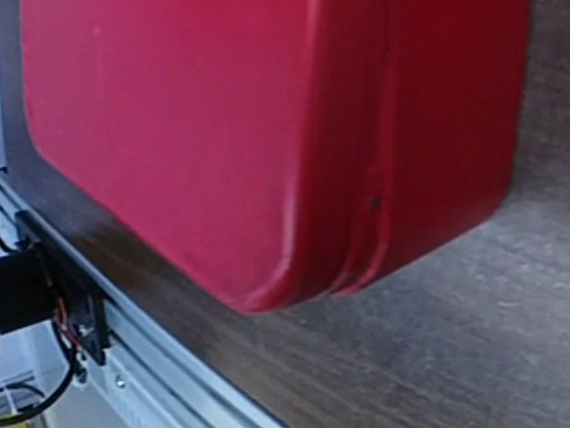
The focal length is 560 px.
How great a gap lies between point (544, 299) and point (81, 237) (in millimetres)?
337

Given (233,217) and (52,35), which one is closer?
(233,217)

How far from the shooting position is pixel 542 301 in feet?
0.441

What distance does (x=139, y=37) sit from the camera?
126 millimetres

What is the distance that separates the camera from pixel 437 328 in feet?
0.539

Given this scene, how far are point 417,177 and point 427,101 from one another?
15mm

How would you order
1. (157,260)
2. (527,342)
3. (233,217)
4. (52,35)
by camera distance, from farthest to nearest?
(157,260) > (52,35) > (527,342) > (233,217)

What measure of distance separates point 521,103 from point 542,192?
0.023 meters

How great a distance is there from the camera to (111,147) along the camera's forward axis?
14.9 centimetres

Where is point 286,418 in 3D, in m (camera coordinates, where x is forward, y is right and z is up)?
(0.242, 0.000, -0.092)

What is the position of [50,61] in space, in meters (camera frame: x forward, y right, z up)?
(0.184, -0.084, 0.054)

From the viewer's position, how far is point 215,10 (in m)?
0.100

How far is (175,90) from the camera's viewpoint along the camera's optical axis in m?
0.116

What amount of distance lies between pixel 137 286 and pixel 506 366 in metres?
0.239

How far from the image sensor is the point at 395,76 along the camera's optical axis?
3.68 inches

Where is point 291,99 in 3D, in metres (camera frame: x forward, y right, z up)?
(0.088, 0.001, 0.018)

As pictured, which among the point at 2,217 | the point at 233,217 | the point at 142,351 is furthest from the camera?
the point at 2,217

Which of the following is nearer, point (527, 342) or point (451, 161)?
point (451, 161)

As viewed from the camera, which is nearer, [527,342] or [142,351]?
[527,342]

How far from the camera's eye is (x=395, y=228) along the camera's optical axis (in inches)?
4.15

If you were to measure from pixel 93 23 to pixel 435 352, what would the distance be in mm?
141

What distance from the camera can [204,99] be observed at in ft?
0.353
